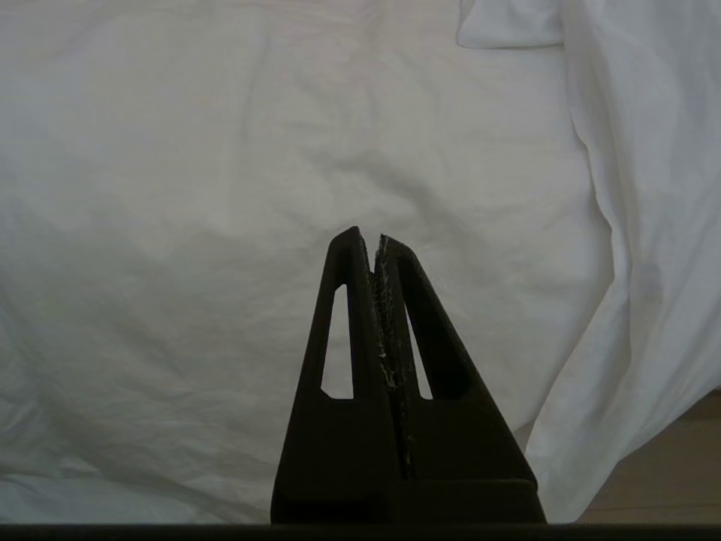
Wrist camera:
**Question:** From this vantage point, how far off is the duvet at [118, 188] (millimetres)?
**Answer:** About 306 mm.

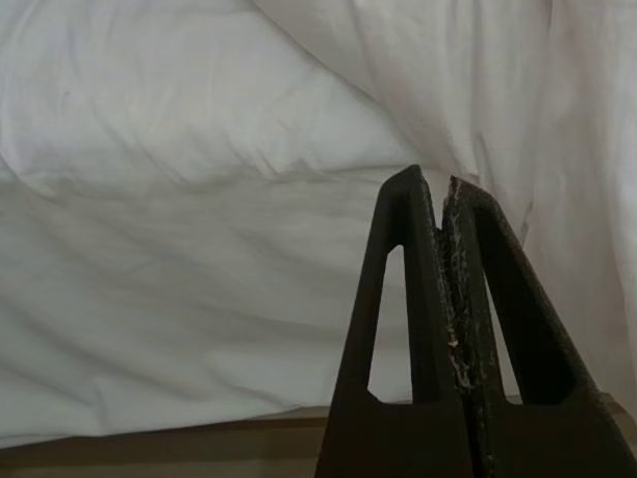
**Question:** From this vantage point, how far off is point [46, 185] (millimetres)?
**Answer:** About 355 mm.

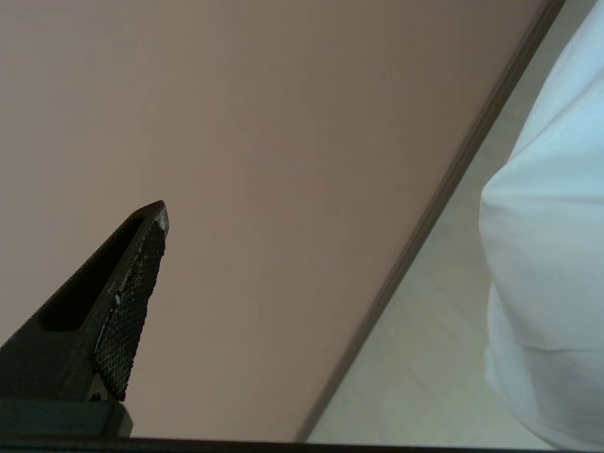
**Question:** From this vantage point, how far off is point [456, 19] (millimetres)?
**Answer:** About 745 mm.

